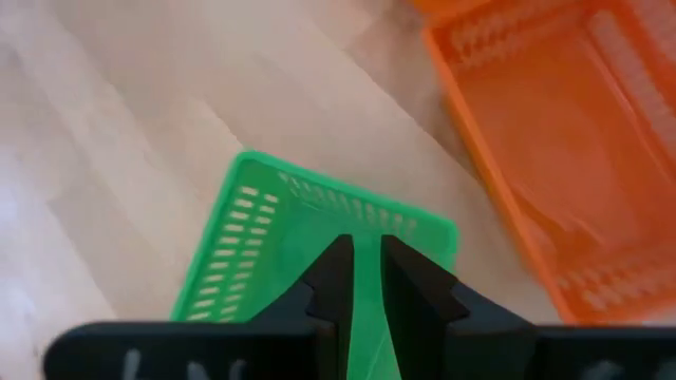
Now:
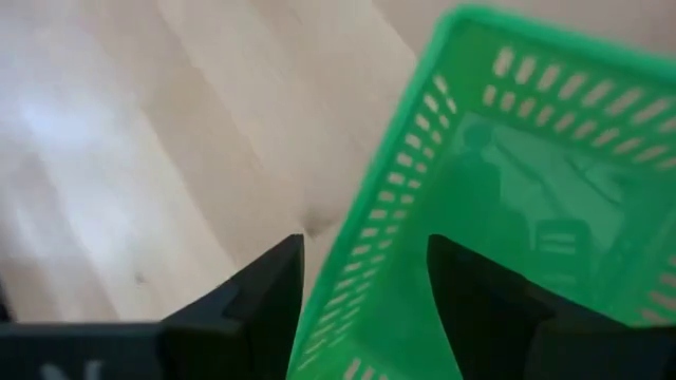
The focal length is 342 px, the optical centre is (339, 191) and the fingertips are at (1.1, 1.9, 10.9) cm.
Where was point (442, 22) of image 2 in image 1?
[235, 160]
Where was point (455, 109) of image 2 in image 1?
[277, 198]
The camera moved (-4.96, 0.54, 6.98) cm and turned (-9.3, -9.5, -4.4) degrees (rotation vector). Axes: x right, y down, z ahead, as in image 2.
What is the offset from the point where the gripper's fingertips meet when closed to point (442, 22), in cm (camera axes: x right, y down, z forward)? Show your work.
Same point in image 1: (235, 160)
Lens distortion: small
Without the rotation = (235, 160) rotated by (9.3, 9.5, 4.4) degrees = (297, 99)
Parallax in x = 297 - 442 = -145 px
Pixels from centre = 297 - 339 = -42 px
Depth = (focal length · move right - pixels from centre · move ahead) / parallax = (342 · (-4.96) - (-42) · 6.98) / (-145) = (-1696.32 - (-293.16)) / (-145) = -1403.16 / (-145) = 9.7 cm
Right of the camera = (x - centre x) · depth / focal length = (442 - 339) · 9.7 / 342 = 2.9 cm
Down from the camera = (y - centre y) · depth / focal length = (22 - 191) · 9.7 / 342 = -4.8 cm
Offset = (right, down, depth) - fingertips = (2.9, -4.8, 9.7) - (1.1, 1.9, 10.9) = (1.8, -6.7, -1.2) cm
Would closing now pinch that exact spot? no
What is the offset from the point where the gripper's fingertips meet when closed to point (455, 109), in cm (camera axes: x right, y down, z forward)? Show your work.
Same point in image 1: (277, 198)
Lens distortion: small
Without the rotation = (277, 198) rotated by (9.3, 9.5, 4.4) degrees = (336, 140)
Parallax in x = 336 - 455 = -119 px
Pixels from centre = 336 - 339 = -3 px
Depth = (focal length · move right - pixels from centre · move ahead) / parallax = (342 · (-4.96) - (-3) · 6.98) / (-119) = (-1696.32 - (-20.94)) / (-119) = -1675.38 / (-119) = 14.1 cm
Right of the camera = (x - centre x) · depth / focal length = (455 - 339) · 14.1 / 342 = 4.8 cm
Down from the camera = (y - centre y) · depth / focal length = (109 - 191) · 14.1 / 342 = -3.4 cm
Offset = (right, down, depth) - fingertips = (4.8, -3.4, 14.1) - (1.1, 1.9, 10.9) = (3.7, -5.3, 3.2) cm
Would closing now pinch that exact spot? no
